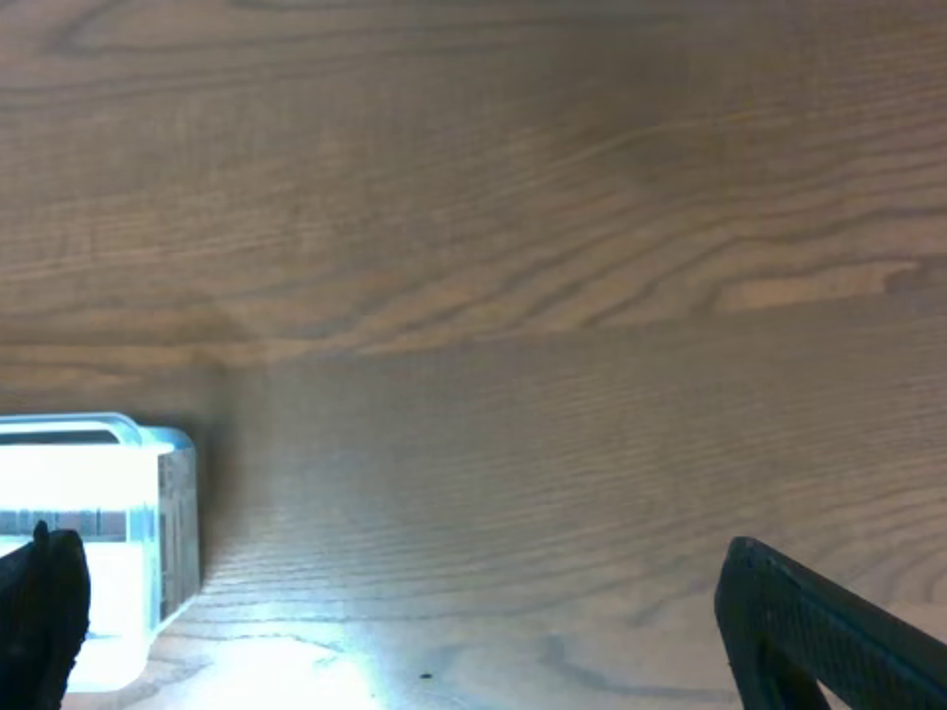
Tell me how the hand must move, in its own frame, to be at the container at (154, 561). 12.8 cm to the left, 16.3 cm down, 18.1 cm forward
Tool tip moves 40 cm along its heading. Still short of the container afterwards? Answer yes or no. no
